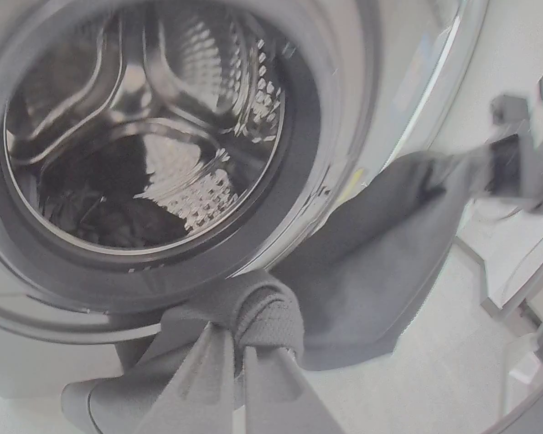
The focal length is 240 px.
Seen from the camera, the point at (102, 56) lies at a depth of 245 millimetres.
Depth comparison of the point at (27, 269) and the point at (105, 324): the farther is the point at (105, 324).
The point at (308, 105) sits 214 millimetres from the camera.
In the real scene, the point at (429, 118) and the point at (308, 105) are separated by 2126 millimetres, point to point.
The camera sees the point at (429, 118) at a depth of 1732 millimetres.
Along the camera's viewing axis, the point at (48, 142) is 272 millimetres out.
